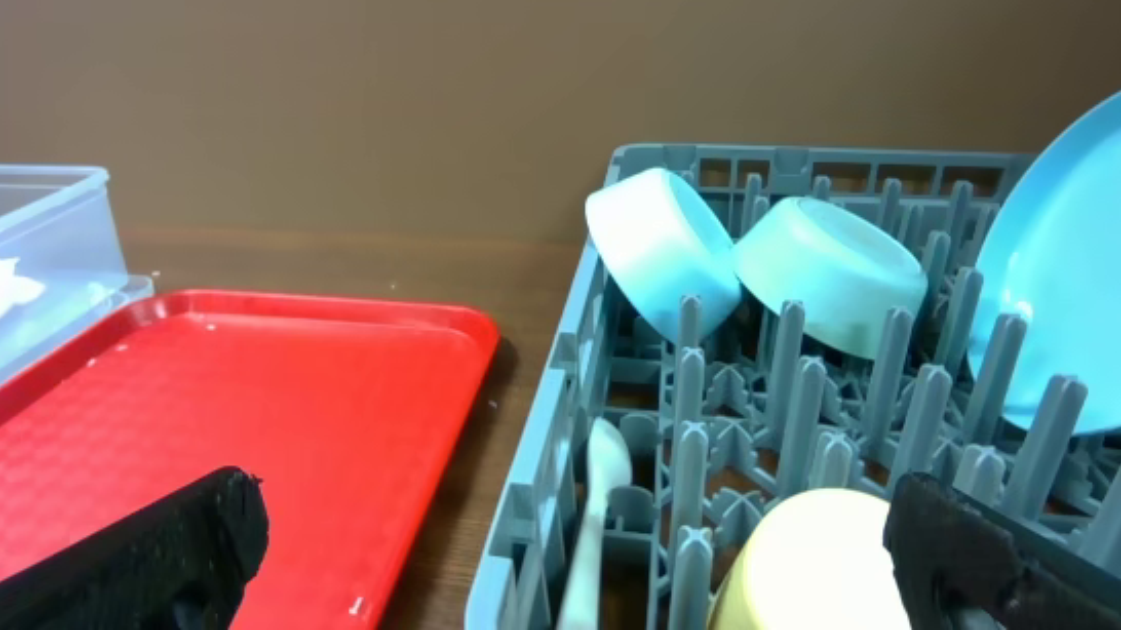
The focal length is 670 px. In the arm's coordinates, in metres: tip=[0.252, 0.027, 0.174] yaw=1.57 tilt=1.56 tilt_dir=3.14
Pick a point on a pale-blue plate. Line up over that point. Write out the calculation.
Pale-blue plate: at (1105, 261)
Where the gripper would land: below the picture
Error right in the picture ≈ 0.275 m
Error up in the picture ≈ 0.239 m
Picture right, in the arm's axes = (cos(yaw), sin(yaw)) = (cos(1.57), sin(1.57)) = (0.001, 1.000)
Picture up, in the arm's axes = (-sin(yaw), cos(yaw)) = (-1.000, 0.001)
Move = error right * picture right + error up * picture up = 0.275 * (0.001, 1.000) + 0.239 * (-1.000, 0.001) = (-0.239, 0.275) m
Goal = tip + move = (0.252, 0.027) + (-0.239, 0.275) = (0.013, 0.302) m
Length of the move = sqrt((-0.239)^2 + 0.275^2) = 0.364 m
Lined up already (within 0.02 m)? 0.364 >= 0.02, so no
